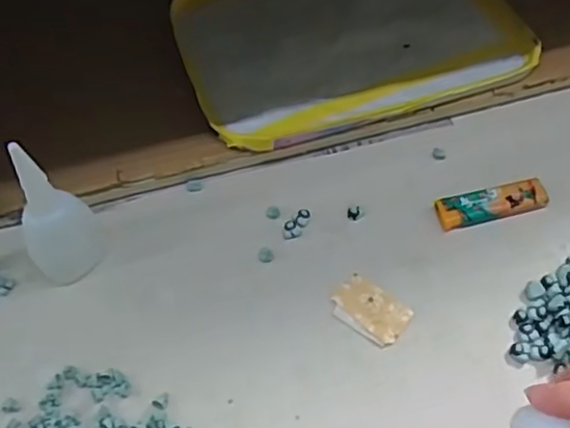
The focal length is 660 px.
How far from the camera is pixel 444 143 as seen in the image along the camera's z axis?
498 millimetres

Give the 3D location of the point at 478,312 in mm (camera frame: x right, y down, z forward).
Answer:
(124, 63, 414)

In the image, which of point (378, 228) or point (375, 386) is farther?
point (378, 228)

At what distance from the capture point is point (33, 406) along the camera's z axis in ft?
1.28

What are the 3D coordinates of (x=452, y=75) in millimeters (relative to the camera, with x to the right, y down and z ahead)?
(133, -111, 517)

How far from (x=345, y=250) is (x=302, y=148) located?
90mm

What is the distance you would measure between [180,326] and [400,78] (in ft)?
0.86

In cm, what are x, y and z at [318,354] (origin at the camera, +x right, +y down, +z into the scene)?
(2.1, 8.8, 40.8)

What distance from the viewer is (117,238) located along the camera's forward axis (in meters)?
0.46

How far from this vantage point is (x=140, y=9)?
0.60 metres

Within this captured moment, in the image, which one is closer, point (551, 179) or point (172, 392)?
point (172, 392)

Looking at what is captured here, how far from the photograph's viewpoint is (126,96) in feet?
1.97

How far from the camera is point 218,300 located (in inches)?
17.06

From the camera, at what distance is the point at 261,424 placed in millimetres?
383

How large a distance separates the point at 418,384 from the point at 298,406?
0.07 m

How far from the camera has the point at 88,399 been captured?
1.290ft

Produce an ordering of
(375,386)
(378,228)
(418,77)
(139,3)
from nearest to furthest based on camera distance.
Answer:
(375,386)
(378,228)
(418,77)
(139,3)

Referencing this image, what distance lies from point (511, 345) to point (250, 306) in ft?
0.55

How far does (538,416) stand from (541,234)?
211mm

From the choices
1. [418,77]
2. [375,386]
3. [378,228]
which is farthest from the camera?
[418,77]

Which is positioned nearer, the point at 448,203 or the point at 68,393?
the point at 68,393

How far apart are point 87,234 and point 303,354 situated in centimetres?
15.9

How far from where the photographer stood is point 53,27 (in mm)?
558
